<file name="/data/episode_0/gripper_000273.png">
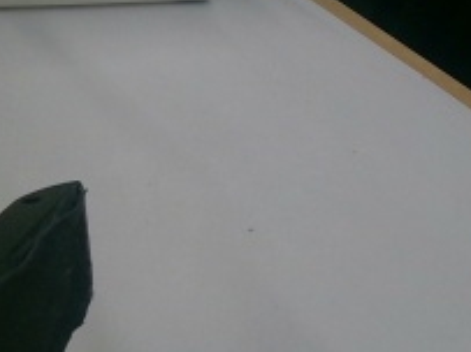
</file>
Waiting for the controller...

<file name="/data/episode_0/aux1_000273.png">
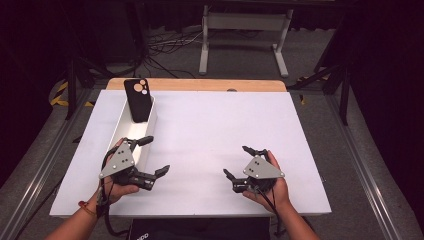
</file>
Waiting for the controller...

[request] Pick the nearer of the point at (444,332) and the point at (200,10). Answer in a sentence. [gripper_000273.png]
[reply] The point at (444,332) is nearer the lens.
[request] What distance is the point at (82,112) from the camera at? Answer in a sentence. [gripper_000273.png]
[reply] That's 27.5 cm.
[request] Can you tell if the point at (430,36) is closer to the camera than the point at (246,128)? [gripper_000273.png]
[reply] Nope
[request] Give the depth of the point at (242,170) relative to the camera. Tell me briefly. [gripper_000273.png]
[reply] About 27.8 cm.
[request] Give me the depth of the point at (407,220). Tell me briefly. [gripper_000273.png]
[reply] 28.7 cm, roughly.
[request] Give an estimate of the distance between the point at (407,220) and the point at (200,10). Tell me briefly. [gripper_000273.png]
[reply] About 24.4 cm.
